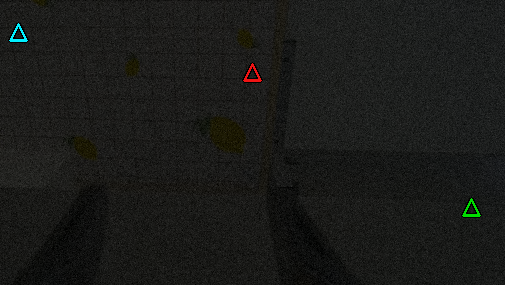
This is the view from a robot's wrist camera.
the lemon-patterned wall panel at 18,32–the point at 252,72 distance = 19 inches.
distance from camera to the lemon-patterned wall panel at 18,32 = 30 inches.
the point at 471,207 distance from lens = 18 inches.
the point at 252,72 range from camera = 32 inches.
